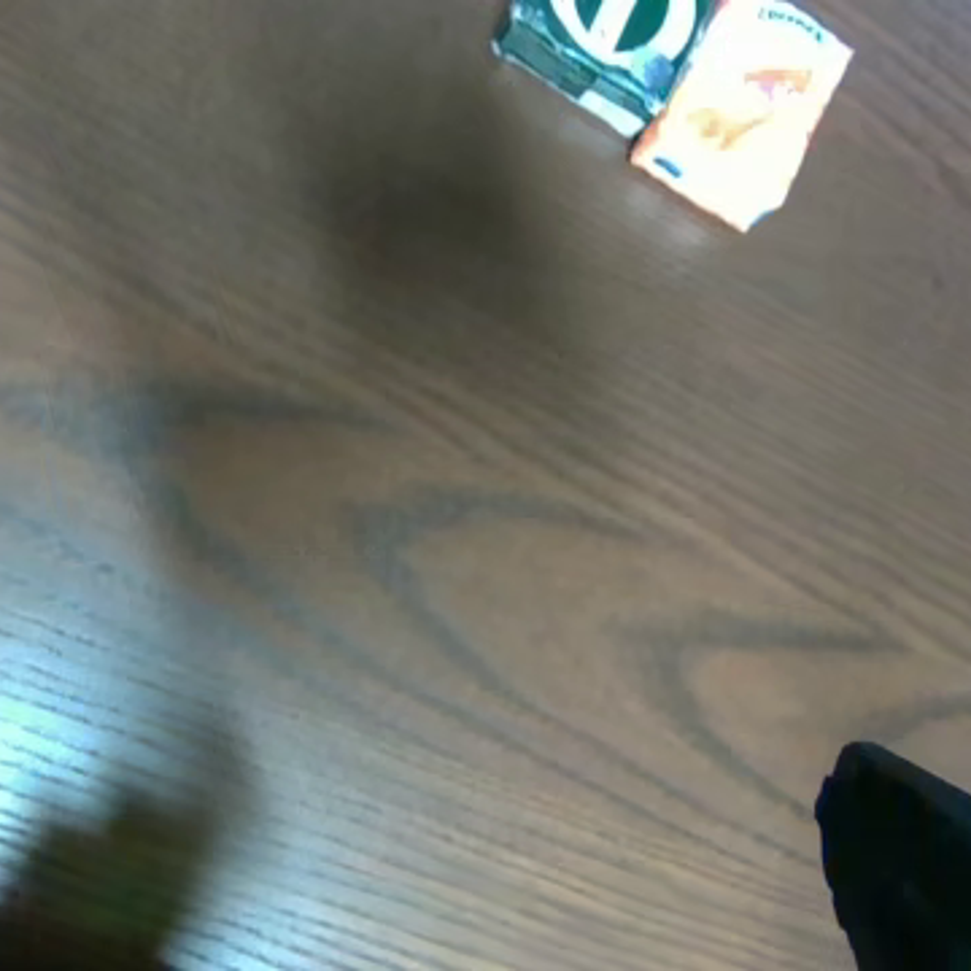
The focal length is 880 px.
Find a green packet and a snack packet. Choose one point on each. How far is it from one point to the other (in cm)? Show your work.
Green packet: pixel (605, 49), depth ≈ 29.2 cm
Snack packet: pixel (724, 144), depth ≈ 29.7 cm
Gap in the image plane ≈ 5.1 cm
Depth gap = 29.7 − 29.2 = 0.5 cm
Total distance = √(gap in the image plane² + depth gap²) = √(5.1² + 0.5²) = 5.1 cm
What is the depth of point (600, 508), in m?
0.308
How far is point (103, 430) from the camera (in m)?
0.267
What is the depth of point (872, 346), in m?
0.342
